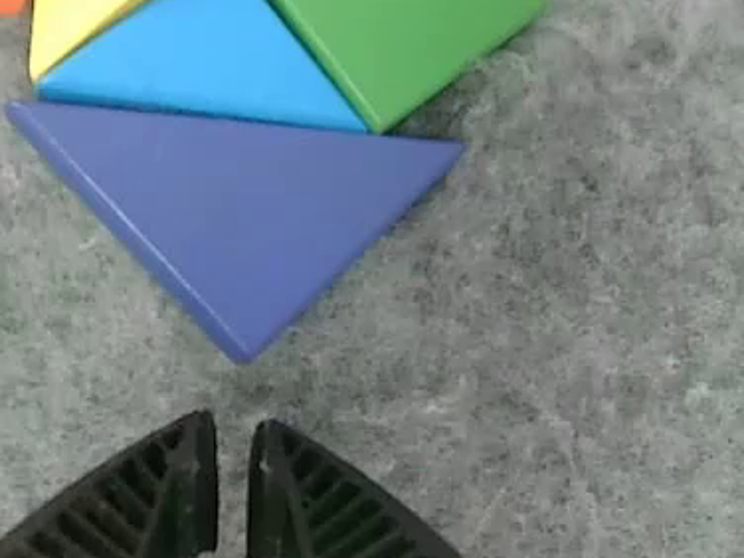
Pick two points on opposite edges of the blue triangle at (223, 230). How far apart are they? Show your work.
Physical size ≈ 3.0 cm
Endpoints: (213, 338), (234, 122)
Apparent size = √((234 − 213)² + (338 − 122)²) = 217 px
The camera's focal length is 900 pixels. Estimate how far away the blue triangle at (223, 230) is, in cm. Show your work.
Depth = focal length × physical size ÷ apparent size = 900 × 3.0 ÷ 217 = 12.4 cm
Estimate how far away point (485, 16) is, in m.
0.136
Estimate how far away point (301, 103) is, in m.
0.130
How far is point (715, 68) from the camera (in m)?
0.154
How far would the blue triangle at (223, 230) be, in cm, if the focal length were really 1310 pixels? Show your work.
Depth = focal length × physical size ÷ apparent size = 1310 × 3.0 ÷ 217 = 18.1 cm
